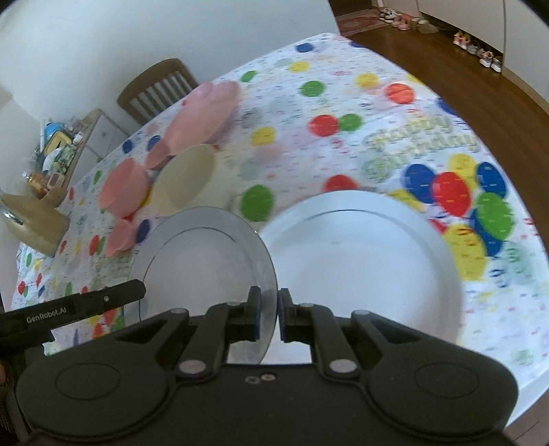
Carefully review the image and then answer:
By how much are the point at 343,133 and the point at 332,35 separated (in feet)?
1.168

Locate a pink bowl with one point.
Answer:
[121, 189]

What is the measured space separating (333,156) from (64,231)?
2.428 feet

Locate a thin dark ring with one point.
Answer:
(206,261)

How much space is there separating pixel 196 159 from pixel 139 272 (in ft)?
0.635

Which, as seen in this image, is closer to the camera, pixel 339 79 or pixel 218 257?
pixel 218 257

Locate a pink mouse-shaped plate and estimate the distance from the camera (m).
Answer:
(202, 113), 0.475 m

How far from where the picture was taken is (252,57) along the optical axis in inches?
41.48

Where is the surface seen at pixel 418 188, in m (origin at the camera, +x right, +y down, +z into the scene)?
(0.158, -0.048, 0.234)

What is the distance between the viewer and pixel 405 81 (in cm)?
30.0

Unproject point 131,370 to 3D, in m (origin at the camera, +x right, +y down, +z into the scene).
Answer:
(-0.034, 0.034, 0.049)

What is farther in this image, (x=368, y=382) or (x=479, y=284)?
(x=479, y=284)

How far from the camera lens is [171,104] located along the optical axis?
3.738 feet

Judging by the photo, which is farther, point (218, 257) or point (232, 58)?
point (232, 58)

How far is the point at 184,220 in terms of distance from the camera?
0.199 meters

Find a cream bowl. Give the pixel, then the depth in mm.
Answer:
(185, 180), 352 mm

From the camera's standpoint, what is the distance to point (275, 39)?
0.990 meters

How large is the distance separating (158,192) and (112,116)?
1.205 metres

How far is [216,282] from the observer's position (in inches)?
6.83

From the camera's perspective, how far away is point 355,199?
8.87 inches

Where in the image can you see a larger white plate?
(364,268)

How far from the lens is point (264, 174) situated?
12.93 inches

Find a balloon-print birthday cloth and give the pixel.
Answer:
[343,103]
